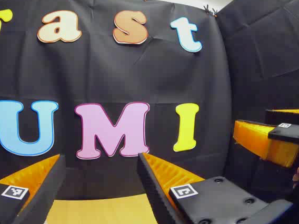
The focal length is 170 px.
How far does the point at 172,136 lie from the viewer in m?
0.967

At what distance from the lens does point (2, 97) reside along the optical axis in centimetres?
60.2

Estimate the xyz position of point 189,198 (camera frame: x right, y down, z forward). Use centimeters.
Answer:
(2.4, 5.0, 7.5)

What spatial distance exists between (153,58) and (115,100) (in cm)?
36.3

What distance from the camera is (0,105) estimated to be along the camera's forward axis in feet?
1.935

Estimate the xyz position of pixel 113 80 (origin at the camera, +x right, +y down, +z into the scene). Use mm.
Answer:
(-187, -189, 852)

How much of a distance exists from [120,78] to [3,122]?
67.4 centimetres

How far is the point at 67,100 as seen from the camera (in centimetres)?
75.4

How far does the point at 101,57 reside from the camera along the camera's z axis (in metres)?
0.831

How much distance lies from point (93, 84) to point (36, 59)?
353mm

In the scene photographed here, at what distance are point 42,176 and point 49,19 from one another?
103.2 centimetres

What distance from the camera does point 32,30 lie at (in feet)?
2.194

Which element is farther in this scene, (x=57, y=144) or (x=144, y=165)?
(x=57, y=144)

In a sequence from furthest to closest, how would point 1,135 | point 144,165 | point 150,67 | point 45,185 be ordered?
1. point 150,67
2. point 1,135
3. point 144,165
4. point 45,185

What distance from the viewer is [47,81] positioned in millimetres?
712

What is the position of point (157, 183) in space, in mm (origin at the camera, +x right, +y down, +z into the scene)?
(9, 53, 101)

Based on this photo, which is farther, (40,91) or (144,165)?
(40,91)

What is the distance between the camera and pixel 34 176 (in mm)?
88

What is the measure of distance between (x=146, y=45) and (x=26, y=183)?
3.276 feet

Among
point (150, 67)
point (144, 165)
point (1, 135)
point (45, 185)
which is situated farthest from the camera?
point (150, 67)

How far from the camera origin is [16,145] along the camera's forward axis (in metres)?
0.623

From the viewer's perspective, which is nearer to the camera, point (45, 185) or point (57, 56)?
point (45, 185)

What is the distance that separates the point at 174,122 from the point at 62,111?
620 millimetres
